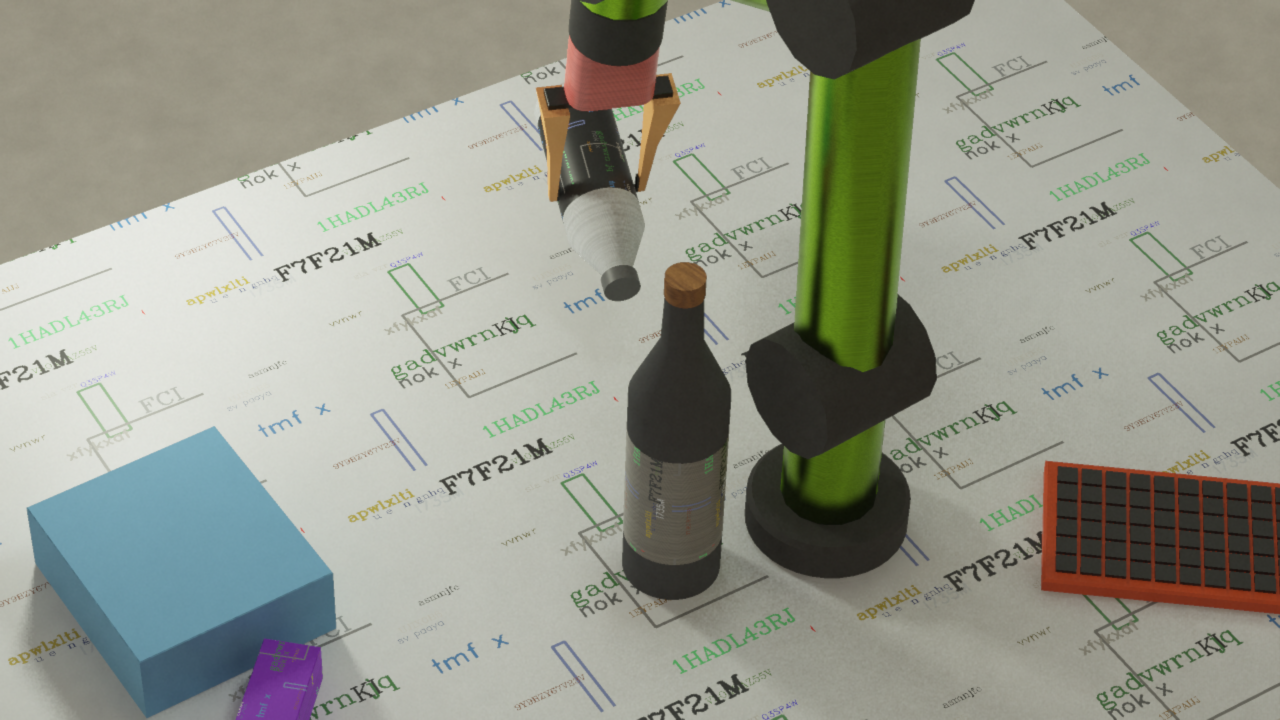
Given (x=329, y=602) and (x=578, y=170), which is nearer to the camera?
(x=329, y=602)

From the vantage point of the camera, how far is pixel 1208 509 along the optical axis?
2.455m

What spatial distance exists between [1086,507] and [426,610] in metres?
0.521

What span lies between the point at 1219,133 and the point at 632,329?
4.995 feet

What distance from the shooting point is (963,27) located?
2.911 metres

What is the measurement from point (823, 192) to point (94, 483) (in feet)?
2.004

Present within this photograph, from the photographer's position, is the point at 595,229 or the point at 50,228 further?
the point at 50,228

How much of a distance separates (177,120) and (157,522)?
1601 millimetres

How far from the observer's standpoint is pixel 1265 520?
8.043 ft

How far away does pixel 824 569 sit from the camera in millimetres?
2403

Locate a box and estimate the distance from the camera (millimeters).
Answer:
[181, 569], 2318 millimeters

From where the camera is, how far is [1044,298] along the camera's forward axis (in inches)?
104.28

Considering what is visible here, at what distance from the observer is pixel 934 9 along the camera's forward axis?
207.8 centimetres

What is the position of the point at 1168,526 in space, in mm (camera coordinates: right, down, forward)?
(411, 129, 2441)

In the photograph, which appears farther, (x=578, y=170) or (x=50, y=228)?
(x=50, y=228)

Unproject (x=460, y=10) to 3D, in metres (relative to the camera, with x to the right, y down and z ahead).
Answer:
(-0.232, -0.451, 4.056)

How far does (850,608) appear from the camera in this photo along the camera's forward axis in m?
2.394

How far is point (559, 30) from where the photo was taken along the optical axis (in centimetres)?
403.1
